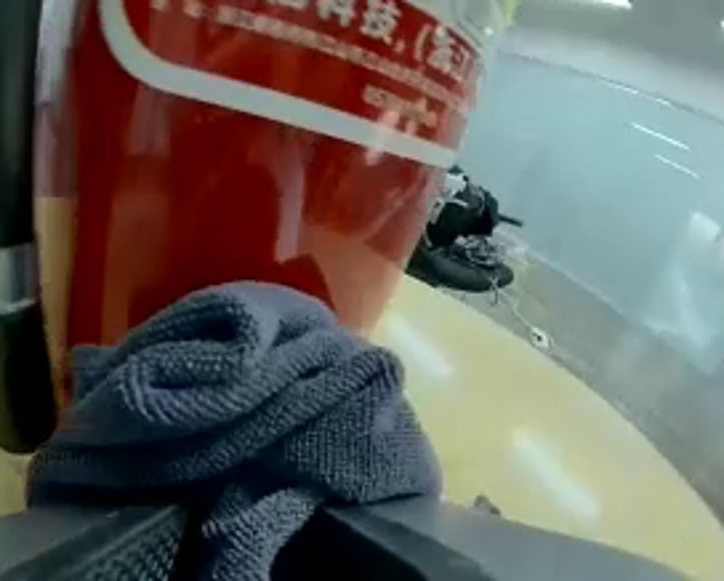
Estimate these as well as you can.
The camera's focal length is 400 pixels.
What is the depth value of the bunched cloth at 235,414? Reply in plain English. About 0.08 m from the camera.
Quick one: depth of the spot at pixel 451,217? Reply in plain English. About 1.54 m.
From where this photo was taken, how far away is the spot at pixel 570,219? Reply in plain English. 4.96 m, roughly.
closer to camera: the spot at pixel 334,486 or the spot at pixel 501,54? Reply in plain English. It's the spot at pixel 334,486.
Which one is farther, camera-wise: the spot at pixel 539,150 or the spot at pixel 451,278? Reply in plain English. The spot at pixel 539,150 is farther.
